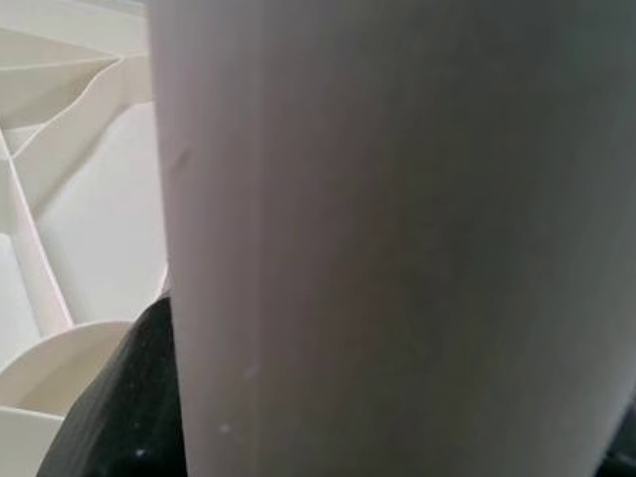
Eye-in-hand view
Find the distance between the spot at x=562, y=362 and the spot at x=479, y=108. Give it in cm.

2.7 cm

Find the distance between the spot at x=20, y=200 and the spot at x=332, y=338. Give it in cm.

17.1 cm

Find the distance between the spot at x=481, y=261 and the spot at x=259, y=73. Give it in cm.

2.5 cm

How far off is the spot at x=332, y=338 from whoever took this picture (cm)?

5.4 cm

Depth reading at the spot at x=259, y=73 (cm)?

4.6 cm

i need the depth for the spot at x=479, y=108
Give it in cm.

4.5 cm

